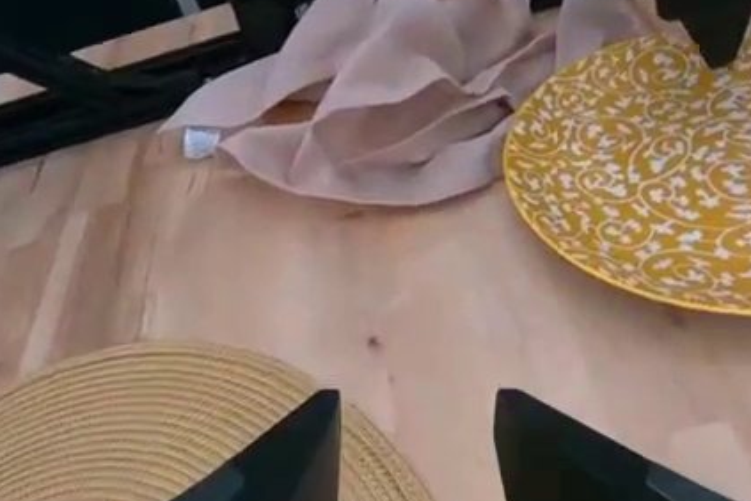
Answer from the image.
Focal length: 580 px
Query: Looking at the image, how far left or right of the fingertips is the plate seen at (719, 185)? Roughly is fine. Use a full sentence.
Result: The left/right gap between the gripper fingers and the plate measures 17 cm to the right.
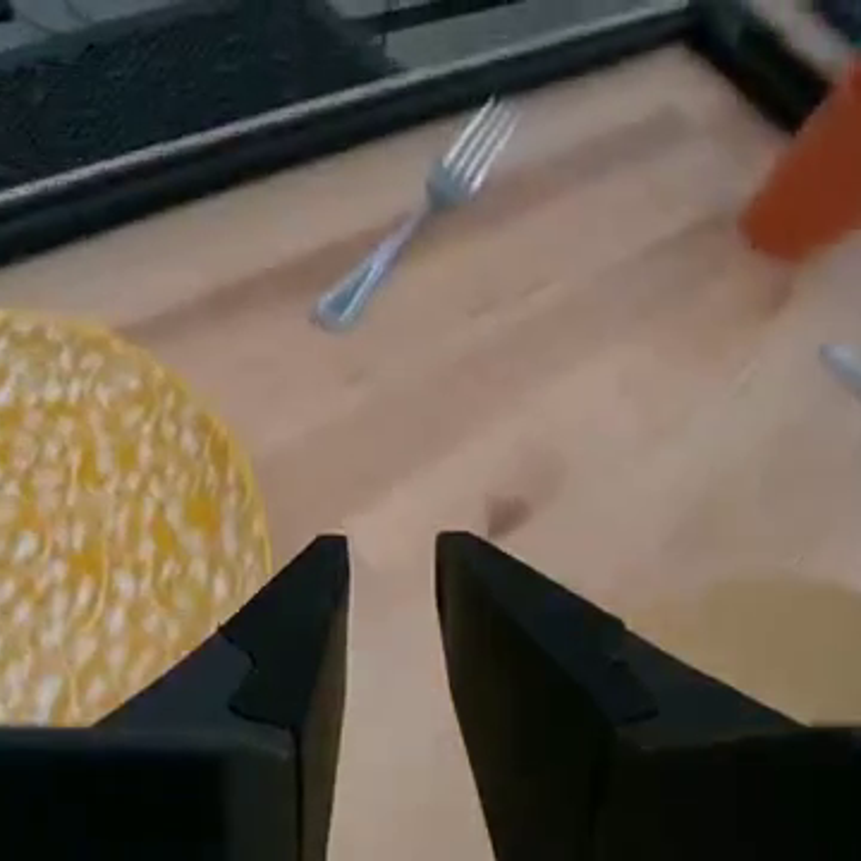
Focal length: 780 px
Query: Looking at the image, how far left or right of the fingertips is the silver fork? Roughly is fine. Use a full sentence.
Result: The left/right gap between the gripper fingers and the silver fork measures 7 cm to the right.
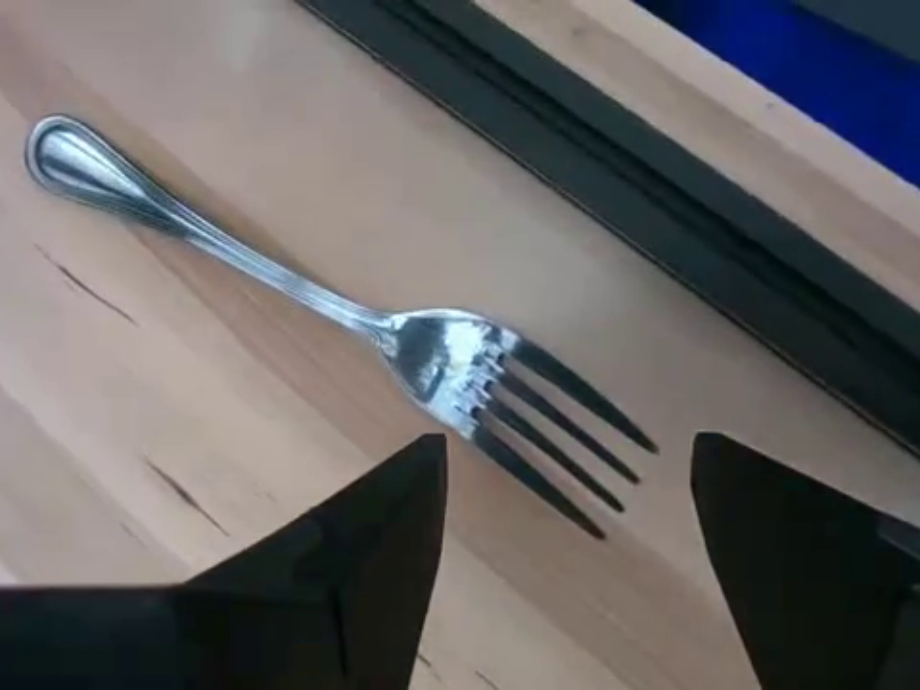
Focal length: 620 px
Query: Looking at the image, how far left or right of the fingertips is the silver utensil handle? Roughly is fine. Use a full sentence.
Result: The left/right gap between the gripper fingers and the silver utensil handle measures 13 cm to the left.
